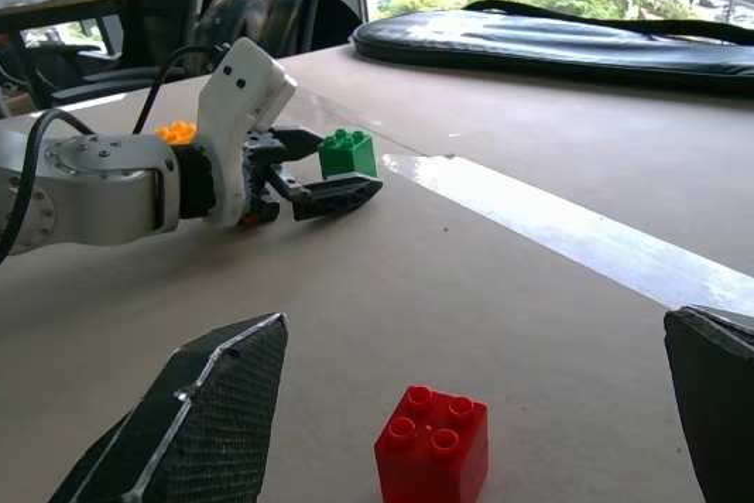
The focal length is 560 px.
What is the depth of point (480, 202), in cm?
39.2
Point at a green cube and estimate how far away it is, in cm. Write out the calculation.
Position in the image: (348, 150)
Edge pixels: (319, 153), (373, 152)
Size in pixels = √((373 - 319)² + (153 - 152)²) = 54 px
True size ≈ 4.0 cm
Distance from the camera = focal length × true size / size in pixels = 560 × 4.0 / 54 = 41.5 cm
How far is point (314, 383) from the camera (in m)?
0.26
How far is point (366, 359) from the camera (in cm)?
26.9
